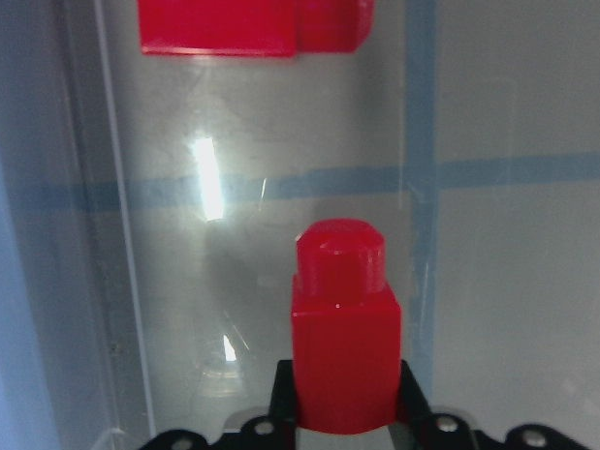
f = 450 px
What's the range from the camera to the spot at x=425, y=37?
142 mm.

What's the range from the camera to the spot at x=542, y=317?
172 mm.

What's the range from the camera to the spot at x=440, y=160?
154 mm.

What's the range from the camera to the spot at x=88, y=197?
153 mm.

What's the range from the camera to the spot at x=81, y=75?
142 mm.

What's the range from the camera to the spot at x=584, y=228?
162 mm.

